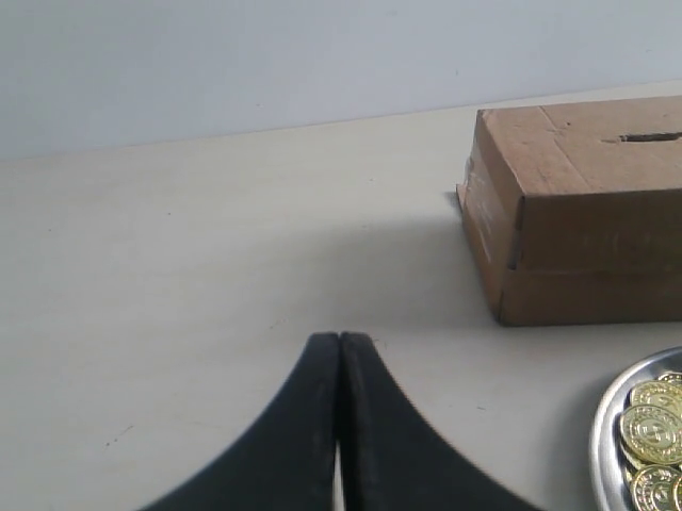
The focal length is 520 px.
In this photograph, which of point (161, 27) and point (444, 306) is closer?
point (444, 306)

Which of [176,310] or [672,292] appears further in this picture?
[176,310]

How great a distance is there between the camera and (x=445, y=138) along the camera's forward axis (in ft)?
1.985

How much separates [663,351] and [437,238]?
0.596 feet

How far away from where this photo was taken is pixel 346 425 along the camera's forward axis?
9.2 centimetres

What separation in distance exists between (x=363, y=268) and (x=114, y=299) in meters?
0.196

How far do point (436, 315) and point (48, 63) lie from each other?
505mm

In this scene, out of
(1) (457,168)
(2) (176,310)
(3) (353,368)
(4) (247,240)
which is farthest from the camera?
(1) (457,168)

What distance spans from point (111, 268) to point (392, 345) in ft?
0.821

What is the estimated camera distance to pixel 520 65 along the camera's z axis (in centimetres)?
66.0

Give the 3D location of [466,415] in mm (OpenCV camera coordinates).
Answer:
(72, 105, 301)

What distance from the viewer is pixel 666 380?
0.305 m

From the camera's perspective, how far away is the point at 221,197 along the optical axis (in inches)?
20.95

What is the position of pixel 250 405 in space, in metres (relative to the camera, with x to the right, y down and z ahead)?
(-0.053, 0.105, 0.318)

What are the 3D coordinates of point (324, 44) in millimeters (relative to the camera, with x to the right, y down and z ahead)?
(-17, -218, 611)

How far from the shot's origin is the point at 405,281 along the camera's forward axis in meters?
0.402

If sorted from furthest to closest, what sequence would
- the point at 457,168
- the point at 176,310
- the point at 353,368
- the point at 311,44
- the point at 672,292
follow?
the point at 311,44 → the point at 457,168 → the point at 176,310 → the point at 672,292 → the point at 353,368

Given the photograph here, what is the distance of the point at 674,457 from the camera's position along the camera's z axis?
26.4cm

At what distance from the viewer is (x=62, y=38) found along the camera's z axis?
569mm

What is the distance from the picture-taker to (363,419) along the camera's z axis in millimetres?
81

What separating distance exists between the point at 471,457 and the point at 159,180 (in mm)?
433

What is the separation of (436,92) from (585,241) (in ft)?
1.299

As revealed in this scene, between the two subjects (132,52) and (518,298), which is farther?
(132,52)
